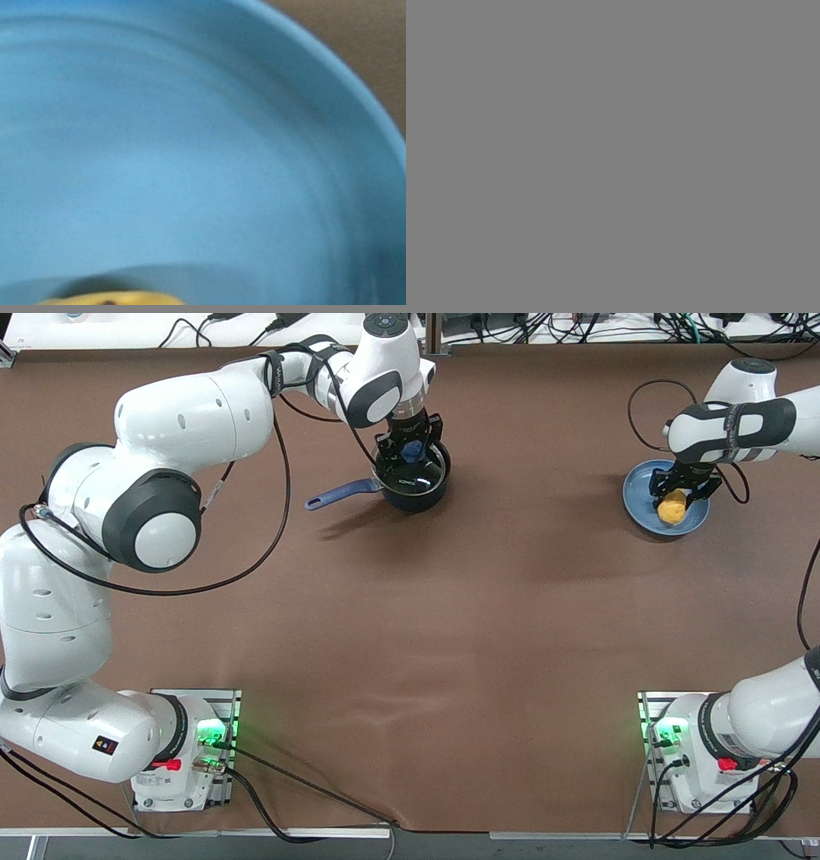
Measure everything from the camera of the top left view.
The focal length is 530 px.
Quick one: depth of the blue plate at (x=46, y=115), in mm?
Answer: 128 mm
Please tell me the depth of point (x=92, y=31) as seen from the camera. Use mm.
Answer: 122 mm
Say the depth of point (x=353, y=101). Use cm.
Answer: 12.7 cm
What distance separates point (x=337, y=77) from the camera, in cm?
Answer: 12.5 cm
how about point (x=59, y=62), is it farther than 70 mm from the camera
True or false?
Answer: True
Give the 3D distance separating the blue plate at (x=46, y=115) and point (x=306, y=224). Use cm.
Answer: 7.3 cm
